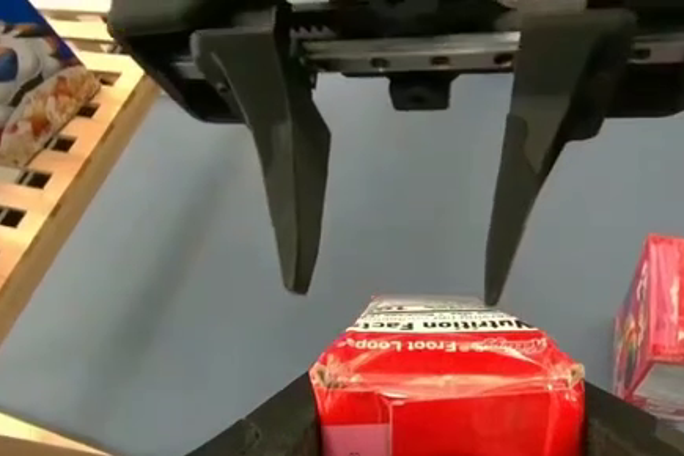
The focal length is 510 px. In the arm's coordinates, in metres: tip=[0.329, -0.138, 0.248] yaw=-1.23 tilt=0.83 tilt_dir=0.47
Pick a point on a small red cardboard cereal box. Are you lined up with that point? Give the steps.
Small red cardboard cereal box: pixel (683, 313)
Going straight down, the gripper lands at: (435, 376)
Offset right in the image ≈ 0.111 m
Offset up in the image ≈ 0.065 m
Image right, in the arm's axes = (cos(yaw), sin(yaw)) = (cos(-1.23), sin(-1.23)) = (0.334, -0.942)
Image up, in the arm's axes = (-sin(yaw), cos(yaw)) = (0.942, 0.334)
Move = offset right × image right + offset up × image up = 0.111 × (0.334, -0.942) + 0.065 × (0.942, 0.334) = (0.098, -0.083) m
New position = tip + move = (0.329, -0.138) + (0.098, -0.083) = (0.427, -0.221) m
Length of the move = √(0.098² + (-0.083)²) = 0.128 m
Lined up (within 0.02 m)? 0.128 ≥ 0.02, so no
